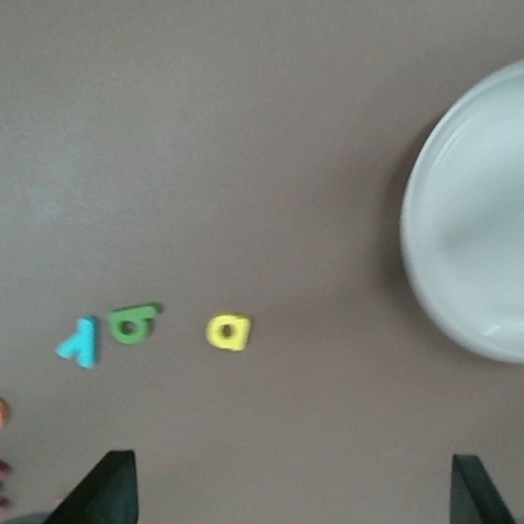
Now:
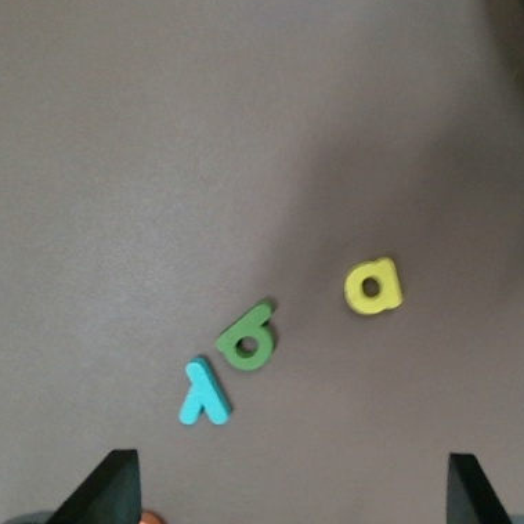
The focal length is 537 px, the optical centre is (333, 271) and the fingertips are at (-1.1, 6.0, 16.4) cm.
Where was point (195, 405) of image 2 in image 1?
[72, 346]
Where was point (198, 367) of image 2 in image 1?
[88, 323]
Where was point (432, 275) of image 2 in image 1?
[269, 341]
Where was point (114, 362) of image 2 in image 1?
[29, 290]
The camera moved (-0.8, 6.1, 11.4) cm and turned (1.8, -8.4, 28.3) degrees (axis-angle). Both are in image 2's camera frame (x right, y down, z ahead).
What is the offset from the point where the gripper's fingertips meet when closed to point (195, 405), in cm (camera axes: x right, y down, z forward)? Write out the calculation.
Match in image 1: (72, 346)
Lens distortion: small
Without the rotation = (72, 346) rotated by (-1.8, 8.4, -28.3) degrees = (225, 450)
Disparity in y = 450 - 405 = 45 px
Pixels from centre = 450 - 271 = 179 px
Depth = (focal length * move down - pixels from centre * move ahead) / disparity = (537 * 6.1 - 179 * 11.4) / 45 = (3275.7 - 2040.6) / 45 = 1235.1 / 45 = 27.4 cm
Right of the camera = (x - centre x) * depth / focal length = (195 - 333) * 27.4 / 537 = -7.0 cm
Down from the camera = (y - centre y) * depth / focal length = (405 - 271) * 27.4 / 537 = 6.8 cm
Offset = (right, down, depth) - fingertips = (-7.0, 6.8, 27.4) - (-1.1, 6.0, 16.4) = (-5.9, 0.8, 11.0) cm
If I closed now, would that point be between the fingertips? no
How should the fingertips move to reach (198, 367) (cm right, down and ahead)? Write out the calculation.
Match in image 1: (88, 323)
Lens distortion: small
Without the rotation = (88, 323) rotated by (-1.8, 8.4, -28.3) degrees = (228, 424)
Disparity in y = 424 - 367 = 57 px
Pixels from centre = 424 - 271 = 153 px
Depth = (focal length * move down - pixels from centre * move ahead) / disparity = (537 * 6.1 - 153 * 11.4) / 57 = (3275.7 - 1744.2) / 57 = 1531.5 / 57 = 26.9 cm
Right of the camera = (x - centre x) * depth / focal length = (198 - 333) * 26.9 / 537 = -6.8 cm
Down from the camera = (y - centre y) * depth / focal length = (367 - 271) * 26.9 / 537 = 4.8 cm
Offset = (right, down, depth) - fingertips = (-6.8, 4.8, 26.9) - (-1.1, 6.0, 16.4) = (-5.7, -1.2, 10.5) cm
If I closed now, would that point be between the fingertips? no
